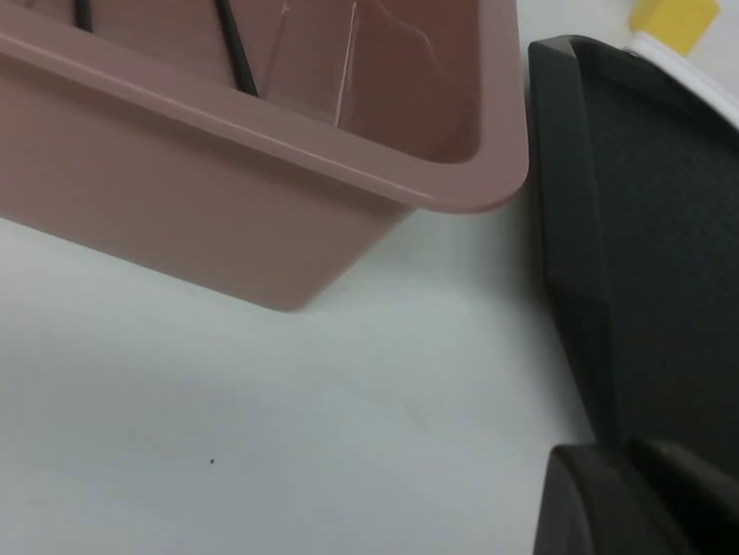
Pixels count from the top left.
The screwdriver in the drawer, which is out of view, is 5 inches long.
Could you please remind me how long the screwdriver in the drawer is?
5 inches
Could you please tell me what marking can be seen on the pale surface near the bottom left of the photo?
A tiny dark speck
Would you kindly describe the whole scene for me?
A dusty-pink plastic container with thin items inside sits at the upper left of a pale surface, next to a black tray-like object on the right. Part of a yellow object and a white edge show at the top right. A dark shape, probably part of the gripper, is at the bottom right.
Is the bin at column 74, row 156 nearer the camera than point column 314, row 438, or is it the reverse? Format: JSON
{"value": "bin at column 74, row 156"}
